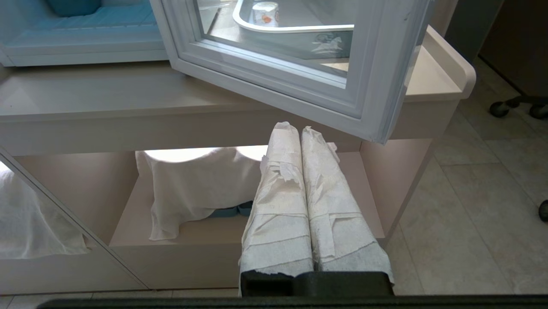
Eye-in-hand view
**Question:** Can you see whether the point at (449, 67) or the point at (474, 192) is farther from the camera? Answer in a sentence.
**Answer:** I'd go with the point at (474, 192).

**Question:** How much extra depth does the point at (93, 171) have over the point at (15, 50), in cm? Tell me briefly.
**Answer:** by 25.5 centimetres

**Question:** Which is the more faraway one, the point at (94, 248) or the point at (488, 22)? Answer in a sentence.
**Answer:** I think the point at (488, 22).

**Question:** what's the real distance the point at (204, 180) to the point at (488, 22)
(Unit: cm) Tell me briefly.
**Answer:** About 193.2 centimetres apart.

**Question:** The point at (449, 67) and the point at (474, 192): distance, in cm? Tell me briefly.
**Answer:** Straight line: 113.3 centimetres.

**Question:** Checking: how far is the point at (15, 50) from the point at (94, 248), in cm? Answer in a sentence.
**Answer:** It comes to 56.0 centimetres.

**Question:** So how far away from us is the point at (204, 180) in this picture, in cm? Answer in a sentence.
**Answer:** It's roughly 74.5 centimetres from the lens.

